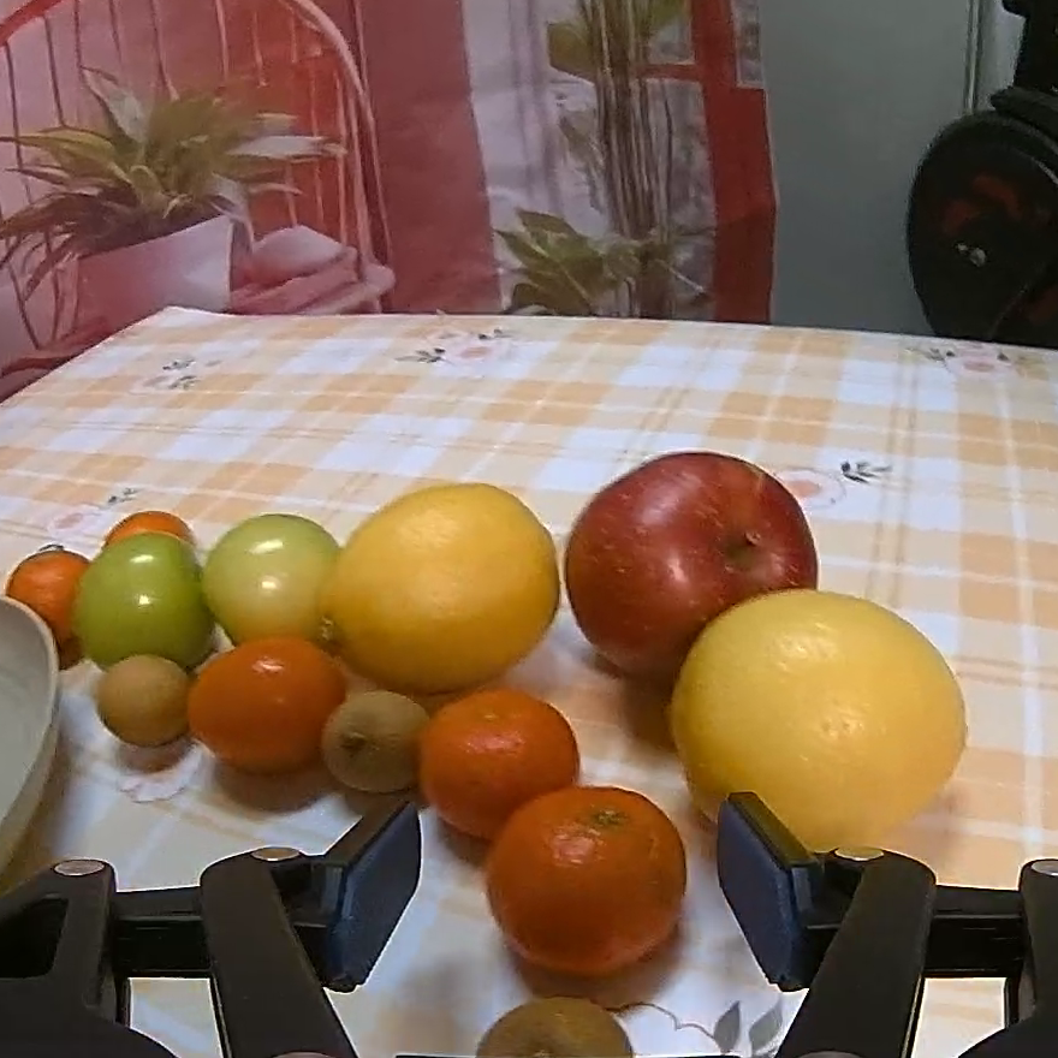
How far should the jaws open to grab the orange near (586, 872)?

approximately 3.7 centimeters

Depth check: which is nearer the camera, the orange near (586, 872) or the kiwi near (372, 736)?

the orange

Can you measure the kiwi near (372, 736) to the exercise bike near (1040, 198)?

approximately 126.2 centimeters

